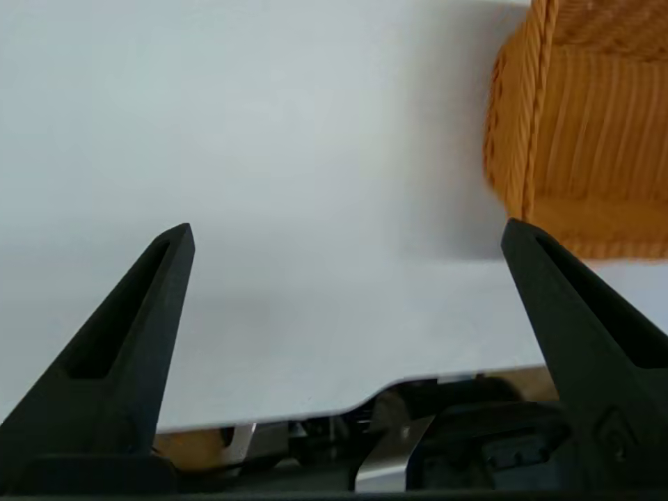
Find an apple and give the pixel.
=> This photo doesn't show any apple.
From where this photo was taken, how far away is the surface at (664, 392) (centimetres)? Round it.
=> Approximately 7 cm
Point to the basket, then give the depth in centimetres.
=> (621, 139), 39 cm
